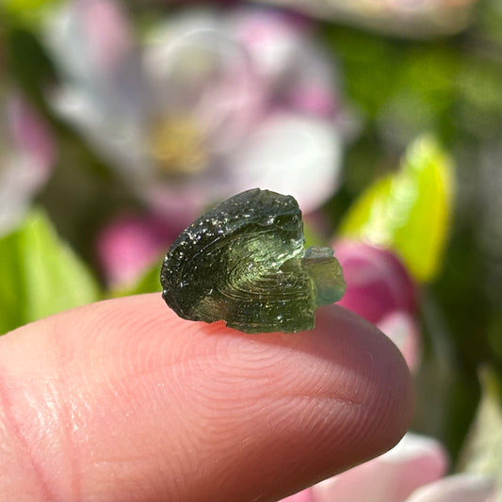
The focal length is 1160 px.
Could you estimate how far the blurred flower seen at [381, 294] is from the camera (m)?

around 0.090 metres

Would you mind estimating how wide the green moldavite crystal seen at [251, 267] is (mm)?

around 11 millimetres

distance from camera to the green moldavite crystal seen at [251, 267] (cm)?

around 7.0 centimetres

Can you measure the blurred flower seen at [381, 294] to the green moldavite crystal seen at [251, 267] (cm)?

around 2.2 centimetres

